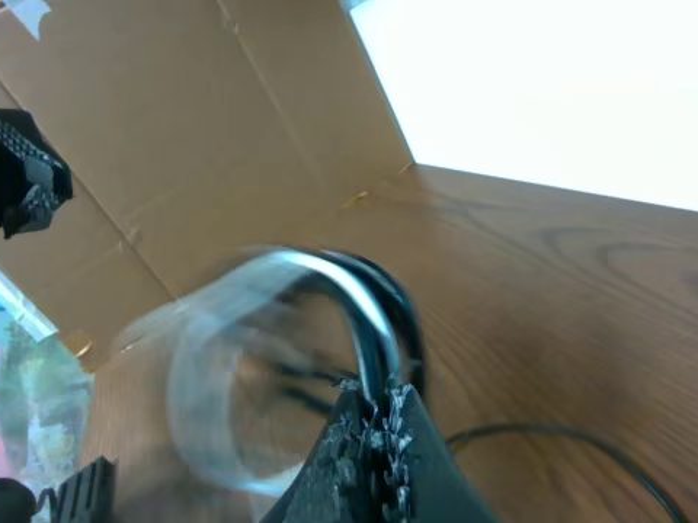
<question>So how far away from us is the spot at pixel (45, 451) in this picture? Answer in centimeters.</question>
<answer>97 cm</answer>
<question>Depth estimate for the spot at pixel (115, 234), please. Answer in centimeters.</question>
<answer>91 cm</answer>
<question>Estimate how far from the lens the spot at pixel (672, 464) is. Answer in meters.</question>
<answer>0.31 m</answer>
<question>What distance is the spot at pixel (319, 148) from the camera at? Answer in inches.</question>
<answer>39 in</answer>
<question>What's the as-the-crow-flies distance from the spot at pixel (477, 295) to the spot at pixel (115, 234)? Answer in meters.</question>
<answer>0.69 m</answer>
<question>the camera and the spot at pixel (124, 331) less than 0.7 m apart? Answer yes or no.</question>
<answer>no</answer>
